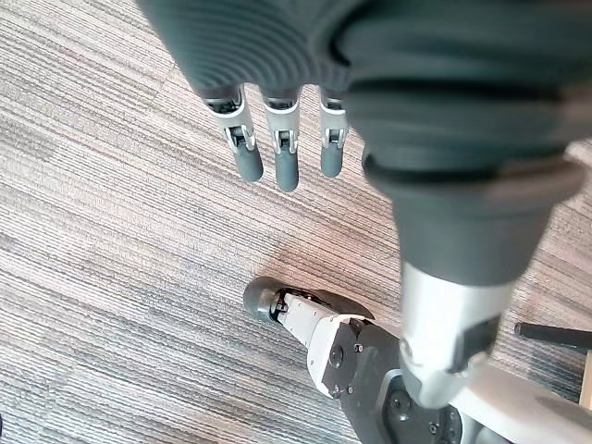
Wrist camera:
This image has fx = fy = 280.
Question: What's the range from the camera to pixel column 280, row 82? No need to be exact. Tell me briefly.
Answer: The camera is 3 inches from pixel column 280, row 82.

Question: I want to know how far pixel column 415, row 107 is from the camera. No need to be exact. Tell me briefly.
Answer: 2 inches or so.

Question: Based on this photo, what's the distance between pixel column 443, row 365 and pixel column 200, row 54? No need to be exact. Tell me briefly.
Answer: It's about 4 inches.

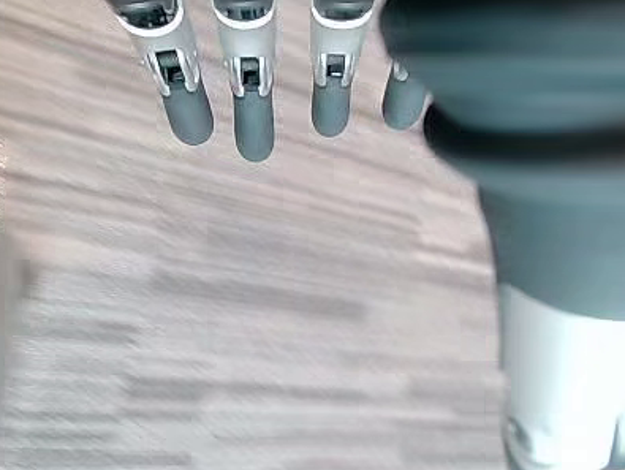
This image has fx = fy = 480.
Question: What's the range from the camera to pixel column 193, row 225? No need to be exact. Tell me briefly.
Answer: The camera is 22 inches from pixel column 193, row 225.

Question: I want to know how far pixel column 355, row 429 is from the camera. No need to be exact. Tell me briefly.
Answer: 27 inches or so.

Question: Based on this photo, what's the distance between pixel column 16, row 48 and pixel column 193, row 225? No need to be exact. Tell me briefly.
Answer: It's about 10 inches.

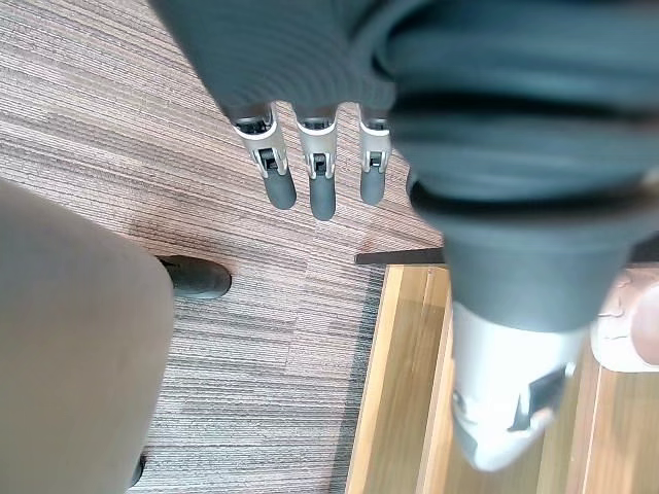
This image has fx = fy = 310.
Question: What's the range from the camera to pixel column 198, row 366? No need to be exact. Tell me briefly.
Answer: The camera is 21 inches from pixel column 198, row 366.

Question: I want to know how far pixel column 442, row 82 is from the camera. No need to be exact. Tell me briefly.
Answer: 2 inches or so.

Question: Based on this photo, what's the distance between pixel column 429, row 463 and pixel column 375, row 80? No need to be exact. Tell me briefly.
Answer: It's about 17 inches.

